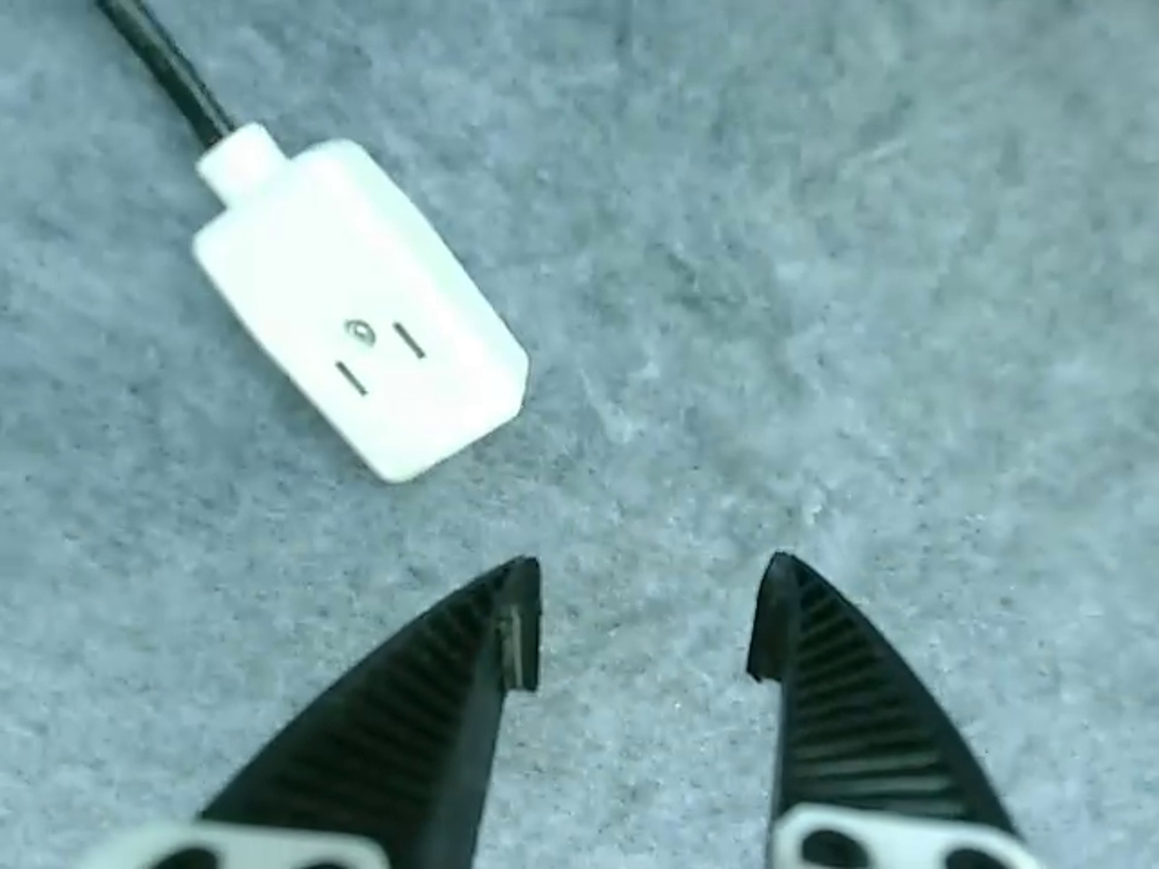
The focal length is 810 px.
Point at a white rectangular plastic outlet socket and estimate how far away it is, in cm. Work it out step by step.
Location: (335, 272)
Endpoints: (231, 137), (467, 444)
Size in the image = √((467 − 231)² + (444 − 137)²) = 387 px
True size ≈ 5.6 cm
Depth = focal length × true size / size in the image = 810 × 5.6 / 387 = 11.7 cm
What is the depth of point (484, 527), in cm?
16.3
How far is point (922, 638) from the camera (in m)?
0.176
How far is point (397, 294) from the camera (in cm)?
11.9
